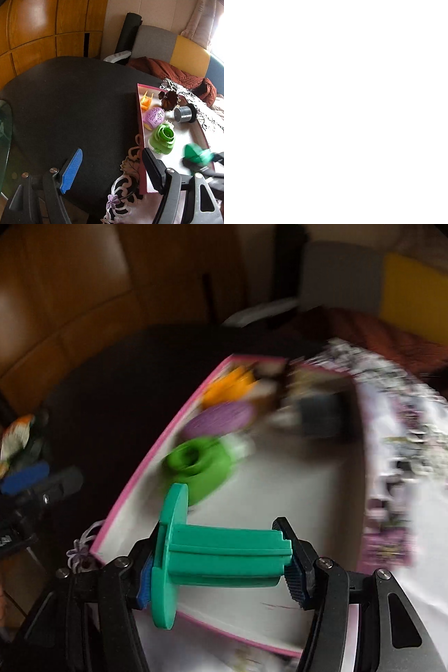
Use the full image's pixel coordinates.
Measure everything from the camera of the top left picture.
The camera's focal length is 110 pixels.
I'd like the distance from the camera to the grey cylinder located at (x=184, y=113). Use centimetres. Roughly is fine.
around 22 cm

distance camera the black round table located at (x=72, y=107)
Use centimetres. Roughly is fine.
around 25 cm

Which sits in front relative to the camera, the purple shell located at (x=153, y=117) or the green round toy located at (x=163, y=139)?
the green round toy

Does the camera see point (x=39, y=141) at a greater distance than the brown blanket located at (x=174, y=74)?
no

